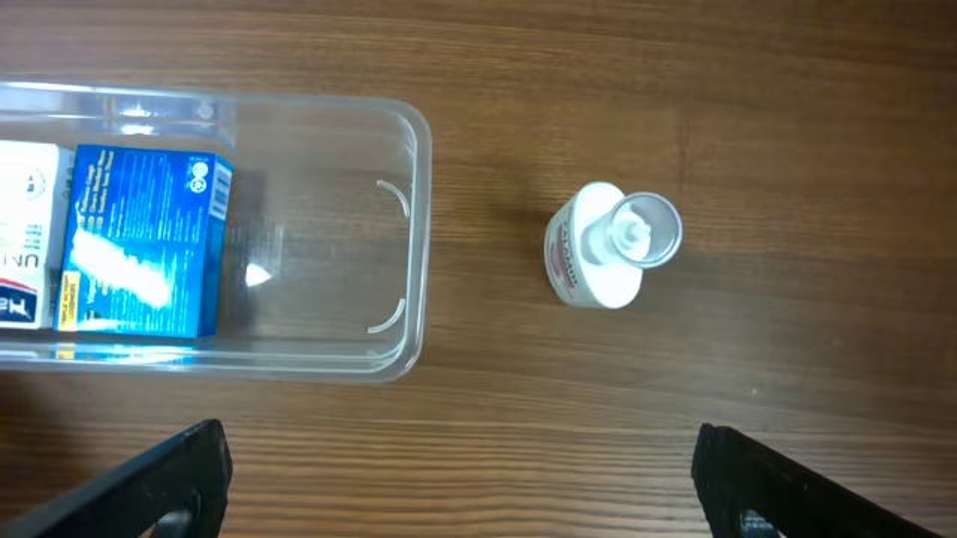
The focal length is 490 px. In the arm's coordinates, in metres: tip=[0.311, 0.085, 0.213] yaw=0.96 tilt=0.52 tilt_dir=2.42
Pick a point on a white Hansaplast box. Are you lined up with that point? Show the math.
White Hansaplast box: at (35, 163)
Where the gripper would land: (455, 349)
Error right in the image: about -0.242 m
Error up in the image: about 0.108 m
Image right, in the arm's axes = (cos(yaw), sin(yaw)) = (cos(0.96), sin(0.96)) = (0.574, 0.819)
Image up, in the arm's axes = (-sin(yaw), cos(yaw)) = (-0.819, 0.574)
Move = error right * image right + error up * image up = -0.242 * (0.574, 0.819) + 0.108 * (-0.819, 0.574) = (-0.227, -0.136) m
Goal = tip + move = (0.311, 0.085) + (-0.227, -0.136) = (0.084, -0.051) m
Distance to move = sqrt((-0.227)^2 + (-0.136)^2) = 0.265 m
Lined up (within 0.02 m)? 0.265 >= 0.02, so no
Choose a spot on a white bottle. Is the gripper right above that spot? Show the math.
White bottle: at (613, 236)
Where the gripper would land: (455, 349)
Error right in the image: about 0.061 m
Error up in the image: about 0.055 m
Image right, in the arm's axes = (cos(yaw), sin(yaw)) = (cos(0.96), sin(0.96)) = (0.574, 0.819)
Image up, in the arm's axes = (-sin(yaw), cos(yaw)) = (-0.819, 0.574)
Move = error right * image right + error up * image up = 0.061 * (0.574, 0.819) + 0.055 * (-0.819, 0.574) = (-0.010, 0.082) m
Goal = tip + move = (0.311, 0.085) + (-0.010, 0.082) = (0.301, 0.167) m
Distance to move = sqrt((-0.010)^2 + 0.082^2) = 0.083 m
Lined up (within 0.02 m)? 0.083 >= 0.02, so no
